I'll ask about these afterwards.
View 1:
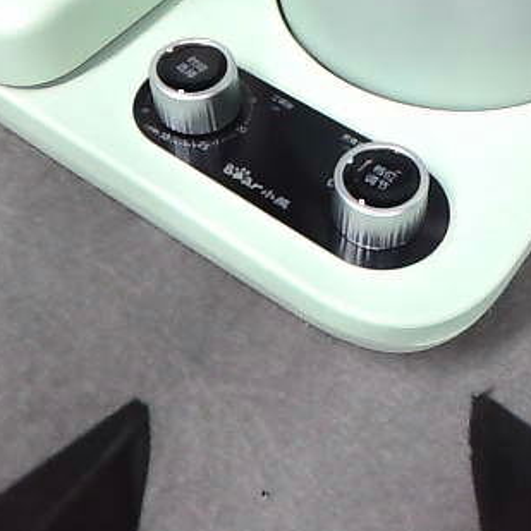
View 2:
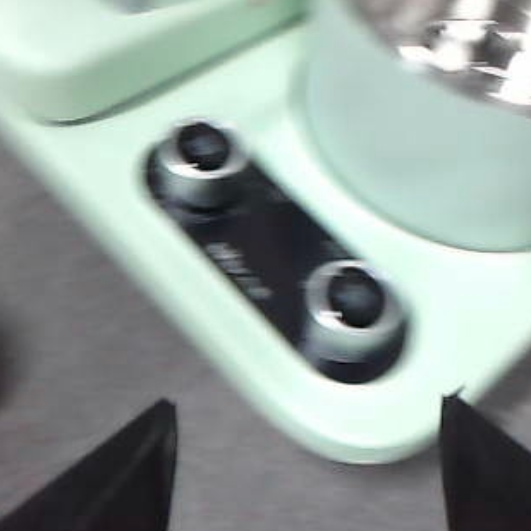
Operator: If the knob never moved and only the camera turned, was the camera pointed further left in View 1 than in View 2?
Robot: Yes.
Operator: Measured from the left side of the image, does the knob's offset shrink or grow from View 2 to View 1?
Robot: Grow.
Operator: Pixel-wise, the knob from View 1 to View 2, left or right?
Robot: Left.
